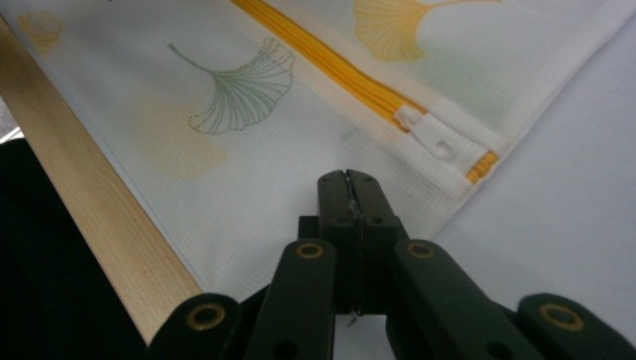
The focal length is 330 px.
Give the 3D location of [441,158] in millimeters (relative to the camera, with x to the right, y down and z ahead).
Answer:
(44, -8, 115)

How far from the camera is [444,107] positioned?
0.401ft

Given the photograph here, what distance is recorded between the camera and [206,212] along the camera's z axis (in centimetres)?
12.6

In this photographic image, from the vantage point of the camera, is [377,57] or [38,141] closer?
[377,57]

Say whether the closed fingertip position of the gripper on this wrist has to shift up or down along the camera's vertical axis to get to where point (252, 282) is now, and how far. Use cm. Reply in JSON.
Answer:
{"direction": "down", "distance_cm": 2.2}

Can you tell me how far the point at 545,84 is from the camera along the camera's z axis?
0.121 metres

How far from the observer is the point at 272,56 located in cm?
14.6

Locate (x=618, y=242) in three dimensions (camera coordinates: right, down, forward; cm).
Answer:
(9.1, 1.8, 9.7)

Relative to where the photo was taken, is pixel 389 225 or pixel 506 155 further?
pixel 506 155

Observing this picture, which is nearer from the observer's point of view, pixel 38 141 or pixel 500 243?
pixel 500 243

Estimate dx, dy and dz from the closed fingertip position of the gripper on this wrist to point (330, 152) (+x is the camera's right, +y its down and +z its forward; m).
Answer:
(-0.004, -0.019, 0.013)

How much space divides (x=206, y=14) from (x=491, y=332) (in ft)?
0.581

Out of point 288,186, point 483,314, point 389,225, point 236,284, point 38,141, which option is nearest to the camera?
point 483,314

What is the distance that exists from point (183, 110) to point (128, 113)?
0.030 m

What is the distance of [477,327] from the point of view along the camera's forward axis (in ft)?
0.158

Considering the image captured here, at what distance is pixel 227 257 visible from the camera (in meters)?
0.114

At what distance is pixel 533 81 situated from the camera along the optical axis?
0.122 meters

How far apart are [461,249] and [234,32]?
0.449 feet

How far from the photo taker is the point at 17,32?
0.616 feet

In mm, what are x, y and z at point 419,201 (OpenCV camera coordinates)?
(35, 7, 112)

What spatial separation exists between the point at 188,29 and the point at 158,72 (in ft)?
0.089

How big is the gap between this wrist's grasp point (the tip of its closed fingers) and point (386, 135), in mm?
32

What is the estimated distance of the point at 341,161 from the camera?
0.117 meters

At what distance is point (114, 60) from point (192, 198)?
94 mm

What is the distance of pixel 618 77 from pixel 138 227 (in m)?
0.197

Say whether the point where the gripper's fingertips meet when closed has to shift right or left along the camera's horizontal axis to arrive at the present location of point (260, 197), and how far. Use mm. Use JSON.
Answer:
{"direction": "left", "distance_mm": 31}

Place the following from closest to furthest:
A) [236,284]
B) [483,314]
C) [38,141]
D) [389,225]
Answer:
[483,314], [389,225], [236,284], [38,141]
